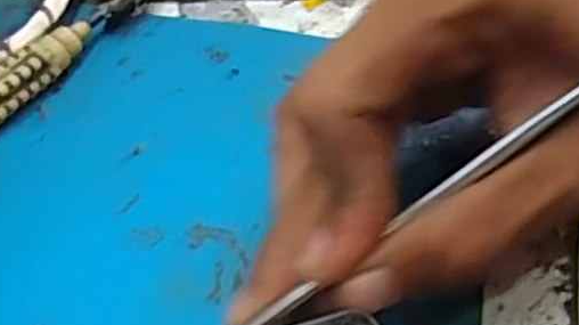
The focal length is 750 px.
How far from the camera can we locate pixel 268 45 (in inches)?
9.34

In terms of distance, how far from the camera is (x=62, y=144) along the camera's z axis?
214 millimetres

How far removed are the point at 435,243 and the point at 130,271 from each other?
3.19 inches

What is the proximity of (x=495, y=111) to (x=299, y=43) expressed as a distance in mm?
90

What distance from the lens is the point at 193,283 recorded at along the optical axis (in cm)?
18.9

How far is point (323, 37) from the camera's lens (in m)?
0.241

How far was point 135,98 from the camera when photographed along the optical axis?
0.226 meters

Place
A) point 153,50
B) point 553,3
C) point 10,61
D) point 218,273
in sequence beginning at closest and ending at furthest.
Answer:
1. point 553,3
2. point 218,273
3. point 10,61
4. point 153,50

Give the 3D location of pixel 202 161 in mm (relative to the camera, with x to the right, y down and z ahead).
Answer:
(-24, 0, 211)

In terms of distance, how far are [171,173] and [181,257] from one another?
0.026 meters

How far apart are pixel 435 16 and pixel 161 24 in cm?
12.4

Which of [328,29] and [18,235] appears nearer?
[18,235]

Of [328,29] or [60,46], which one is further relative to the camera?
[328,29]

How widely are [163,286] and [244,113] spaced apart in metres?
0.059

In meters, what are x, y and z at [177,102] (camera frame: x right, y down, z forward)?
(-0.033, -0.018, 0.225)

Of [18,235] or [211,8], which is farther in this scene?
[211,8]

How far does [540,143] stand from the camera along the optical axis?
15.4cm

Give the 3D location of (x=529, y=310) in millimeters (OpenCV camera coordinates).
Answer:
(60, 37, 185)

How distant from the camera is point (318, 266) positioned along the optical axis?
156 mm

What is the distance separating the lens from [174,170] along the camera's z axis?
0.683ft

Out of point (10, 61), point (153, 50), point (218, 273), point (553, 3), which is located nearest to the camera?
point (553, 3)

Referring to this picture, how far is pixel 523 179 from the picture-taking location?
153 millimetres
